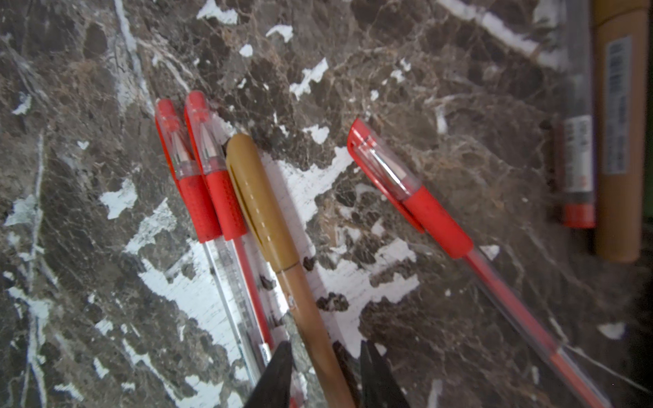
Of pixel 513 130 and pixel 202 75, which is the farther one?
pixel 202 75

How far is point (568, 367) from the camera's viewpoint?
86 mm

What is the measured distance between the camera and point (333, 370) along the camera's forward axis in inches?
3.97

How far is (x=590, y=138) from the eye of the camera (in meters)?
0.082

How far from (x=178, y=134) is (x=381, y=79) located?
97 millimetres

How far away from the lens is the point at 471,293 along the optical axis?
98 mm

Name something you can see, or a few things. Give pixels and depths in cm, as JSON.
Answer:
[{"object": "tan pen", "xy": [307, 303], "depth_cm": 10.1}]

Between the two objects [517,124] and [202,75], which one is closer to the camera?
[517,124]

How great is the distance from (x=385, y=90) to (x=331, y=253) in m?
0.072

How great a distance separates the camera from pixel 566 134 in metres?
0.086

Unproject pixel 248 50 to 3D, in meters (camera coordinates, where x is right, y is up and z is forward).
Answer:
(-0.036, 0.068, 0.109)

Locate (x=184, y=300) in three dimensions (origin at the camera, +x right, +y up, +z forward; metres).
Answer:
(-0.073, -0.047, 0.119)

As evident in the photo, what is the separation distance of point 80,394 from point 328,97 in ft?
0.682

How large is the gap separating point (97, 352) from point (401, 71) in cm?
21.0

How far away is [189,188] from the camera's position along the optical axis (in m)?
0.106

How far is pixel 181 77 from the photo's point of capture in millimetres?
115

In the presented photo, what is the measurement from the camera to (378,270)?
10.3cm
